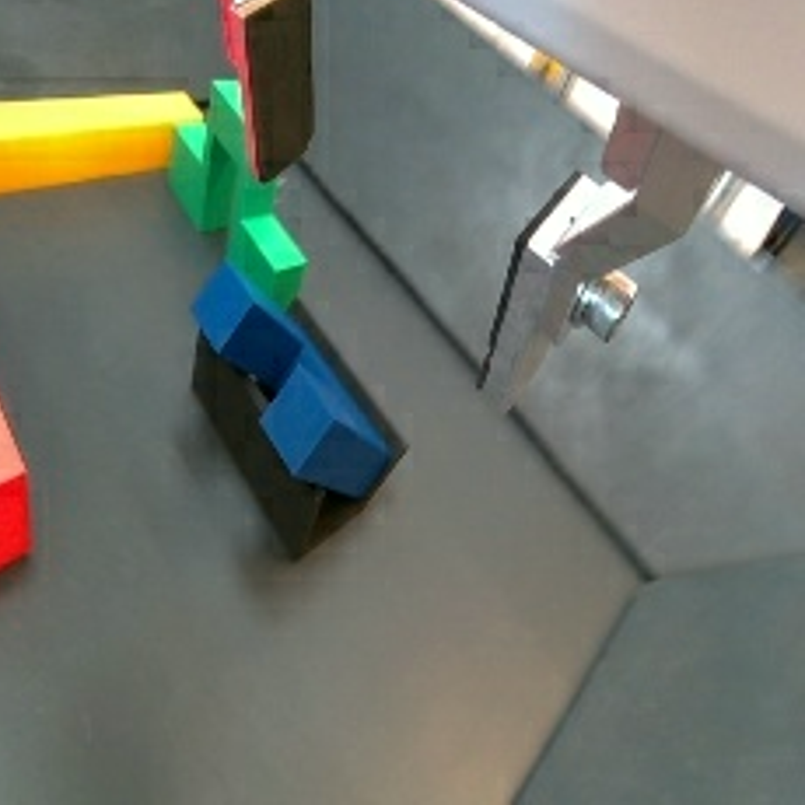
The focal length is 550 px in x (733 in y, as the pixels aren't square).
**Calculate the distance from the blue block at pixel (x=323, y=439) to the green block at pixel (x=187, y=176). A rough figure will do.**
approx. 28 centimeters

